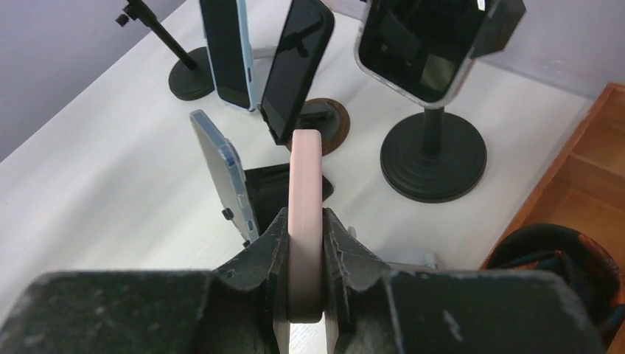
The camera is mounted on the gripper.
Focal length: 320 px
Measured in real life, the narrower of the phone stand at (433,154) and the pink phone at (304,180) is the pink phone.
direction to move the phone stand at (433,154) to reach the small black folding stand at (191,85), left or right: left
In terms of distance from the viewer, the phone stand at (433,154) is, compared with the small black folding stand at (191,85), closer.
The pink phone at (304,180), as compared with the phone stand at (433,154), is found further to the left in the image.
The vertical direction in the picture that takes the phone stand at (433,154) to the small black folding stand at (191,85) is up.
